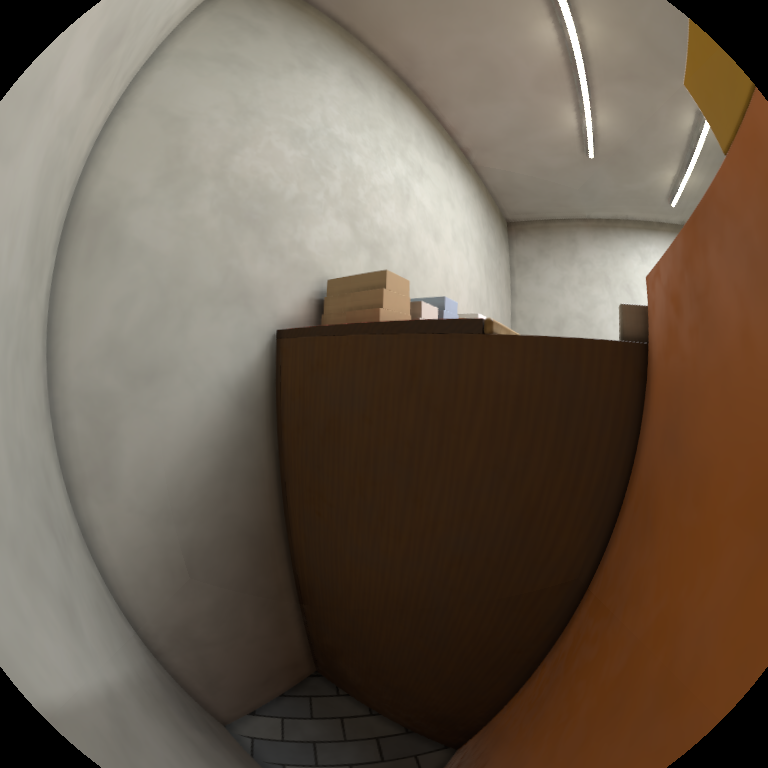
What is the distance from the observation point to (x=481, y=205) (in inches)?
62.40

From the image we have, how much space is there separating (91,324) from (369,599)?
2.230 feet

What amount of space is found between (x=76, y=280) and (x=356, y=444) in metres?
0.52

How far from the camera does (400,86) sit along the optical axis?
0.78m

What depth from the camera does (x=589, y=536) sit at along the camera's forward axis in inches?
9.33

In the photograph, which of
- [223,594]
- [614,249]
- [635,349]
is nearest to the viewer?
[635,349]

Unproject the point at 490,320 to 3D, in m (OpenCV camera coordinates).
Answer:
(0.120, -0.072, 0.303)

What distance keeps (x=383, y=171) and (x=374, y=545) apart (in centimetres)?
102.5

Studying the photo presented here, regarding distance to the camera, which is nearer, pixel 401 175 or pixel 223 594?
pixel 223 594

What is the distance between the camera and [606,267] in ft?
5.70

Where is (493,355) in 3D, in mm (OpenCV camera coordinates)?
(122, -32, 304)

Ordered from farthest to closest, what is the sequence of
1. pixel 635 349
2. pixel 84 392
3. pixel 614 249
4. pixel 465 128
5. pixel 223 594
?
1. pixel 614 249
2. pixel 465 128
3. pixel 223 594
4. pixel 84 392
5. pixel 635 349

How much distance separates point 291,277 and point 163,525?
0.56m

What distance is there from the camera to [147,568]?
32.2 centimetres

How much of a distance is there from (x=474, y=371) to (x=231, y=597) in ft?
2.27

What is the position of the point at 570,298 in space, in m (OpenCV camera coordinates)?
(1.551, -0.711, 1.969)

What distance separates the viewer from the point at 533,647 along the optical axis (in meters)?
0.26

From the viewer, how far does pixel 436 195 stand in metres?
1.06

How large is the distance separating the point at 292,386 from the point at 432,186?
107.1cm

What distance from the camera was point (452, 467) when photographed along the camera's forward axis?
34.2cm

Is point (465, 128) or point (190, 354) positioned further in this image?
point (465, 128)

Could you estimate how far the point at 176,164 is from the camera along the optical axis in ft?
1.01

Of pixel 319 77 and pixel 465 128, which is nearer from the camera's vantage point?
pixel 319 77
